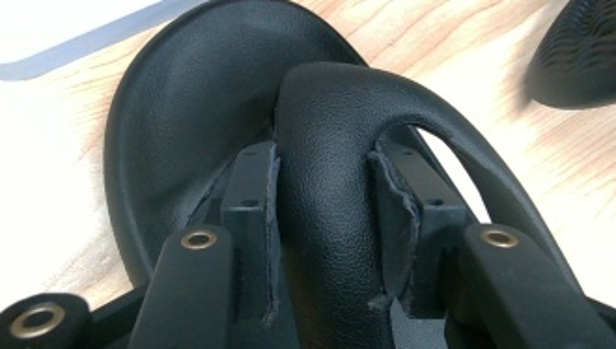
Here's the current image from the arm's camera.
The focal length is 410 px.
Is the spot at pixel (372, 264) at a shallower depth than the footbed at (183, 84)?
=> yes
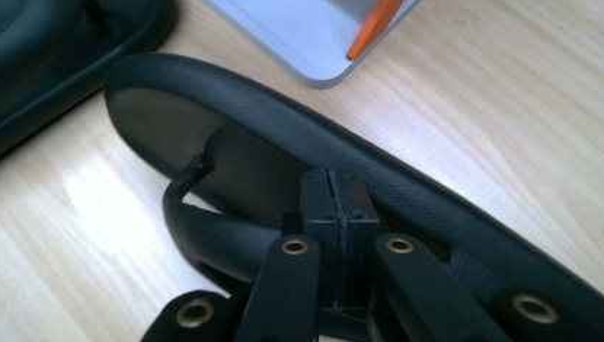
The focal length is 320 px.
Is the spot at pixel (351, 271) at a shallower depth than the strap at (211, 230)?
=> yes
